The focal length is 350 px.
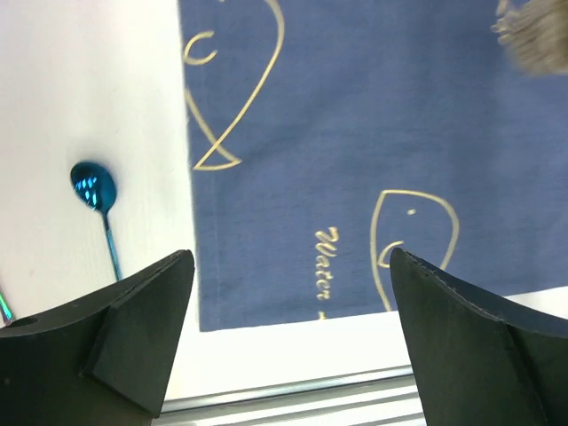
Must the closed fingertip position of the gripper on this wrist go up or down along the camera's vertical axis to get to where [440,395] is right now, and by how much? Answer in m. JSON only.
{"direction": "down", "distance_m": 0.034}

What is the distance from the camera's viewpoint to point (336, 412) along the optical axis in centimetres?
43.1

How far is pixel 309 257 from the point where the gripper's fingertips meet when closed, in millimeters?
258

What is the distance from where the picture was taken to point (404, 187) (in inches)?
16.40

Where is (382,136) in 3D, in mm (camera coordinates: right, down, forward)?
(111, -91, 406)

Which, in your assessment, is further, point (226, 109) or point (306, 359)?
point (306, 359)

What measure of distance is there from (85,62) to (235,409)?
16.23 inches

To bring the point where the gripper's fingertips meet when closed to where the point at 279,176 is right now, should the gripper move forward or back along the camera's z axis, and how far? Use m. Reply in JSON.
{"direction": "forward", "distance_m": 0.237}

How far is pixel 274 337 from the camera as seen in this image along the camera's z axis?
1.335 feet

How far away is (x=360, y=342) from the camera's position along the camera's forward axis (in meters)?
0.428

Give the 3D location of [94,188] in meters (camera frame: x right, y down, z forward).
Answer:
(-0.191, -0.025, 0.338)

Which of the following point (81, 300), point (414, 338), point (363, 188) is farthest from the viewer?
point (363, 188)

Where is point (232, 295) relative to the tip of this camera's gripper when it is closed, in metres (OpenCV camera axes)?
(-0.063, 0.073, 0.240)

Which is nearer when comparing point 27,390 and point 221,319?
point 27,390

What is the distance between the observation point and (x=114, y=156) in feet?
1.168

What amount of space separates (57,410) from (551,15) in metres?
0.596

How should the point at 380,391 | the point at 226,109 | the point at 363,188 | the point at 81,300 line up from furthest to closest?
the point at 380,391 > the point at 363,188 > the point at 226,109 > the point at 81,300

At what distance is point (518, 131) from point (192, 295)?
44.9 cm

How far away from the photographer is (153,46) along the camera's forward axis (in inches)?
13.88

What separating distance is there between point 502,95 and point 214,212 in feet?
1.254

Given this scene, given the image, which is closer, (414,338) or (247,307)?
(414,338)

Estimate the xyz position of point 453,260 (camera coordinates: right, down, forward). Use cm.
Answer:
(21.1, 6.0, 43.9)

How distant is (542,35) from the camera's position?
432mm

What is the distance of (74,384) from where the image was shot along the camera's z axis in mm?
70

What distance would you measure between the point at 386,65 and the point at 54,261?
1.380ft

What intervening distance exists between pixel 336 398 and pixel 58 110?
1.478 ft

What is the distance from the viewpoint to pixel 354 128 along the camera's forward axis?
0.398 m
